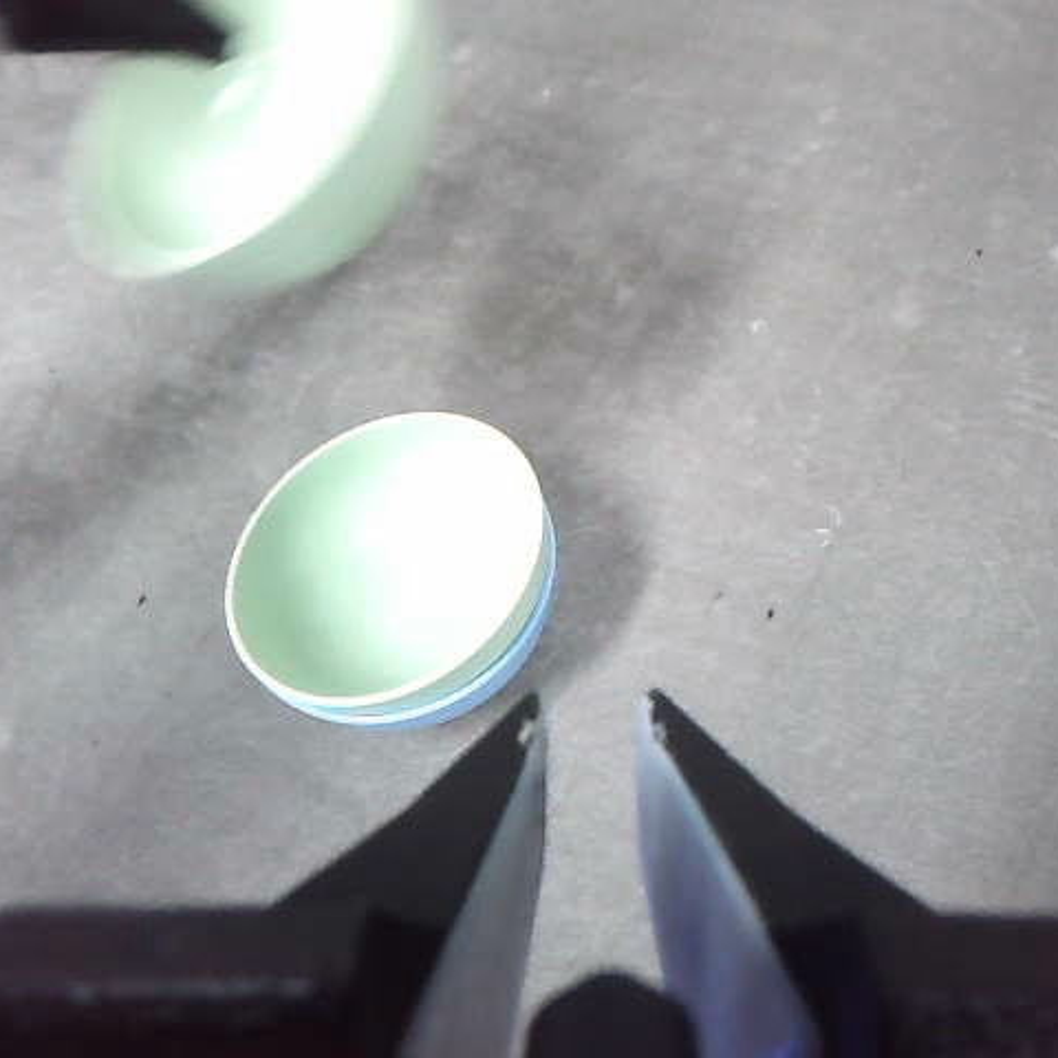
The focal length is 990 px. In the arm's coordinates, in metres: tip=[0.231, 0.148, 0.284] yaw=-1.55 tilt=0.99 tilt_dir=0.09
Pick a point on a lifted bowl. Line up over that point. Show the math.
Lifted bowl: at (247, 146)
Where the gripper would land: (667, 1036)
Error right in the image ≈ -0.161 m
Error up in the image ≈ 0.319 m
Image right, in the arm's axes = (cos(yaw), sin(yaw)) = (cos(-1.55), sin(-1.55)) = (0.021, -1.000)
Image up, in the arm's axes = (-sin(yaw), cos(yaw)) = (1.000, 0.021)
Move = error right × image right + error up × image up = -0.161 × (0.021, -1.000) + 0.319 × (1.000, 0.021) = (0.316, 0.168) m
Target = tip + move = (0.231, 0.148) + (0.316, 0.168) = (0.547, 0.316) m
Distance to move = √(0.316² + 0.168²) = 0.358 m
Lined up before moving (within 0.02 m)? 0.358 ≥ 0.02, so no
